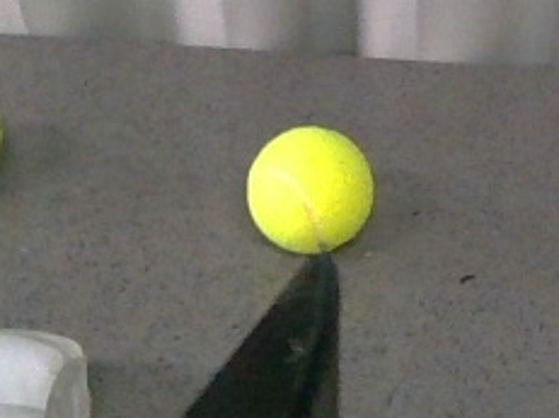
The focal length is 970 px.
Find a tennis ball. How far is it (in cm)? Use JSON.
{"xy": [310, 177], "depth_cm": 49.7}
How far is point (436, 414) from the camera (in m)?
0.434
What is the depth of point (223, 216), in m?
0.554
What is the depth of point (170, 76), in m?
0.692
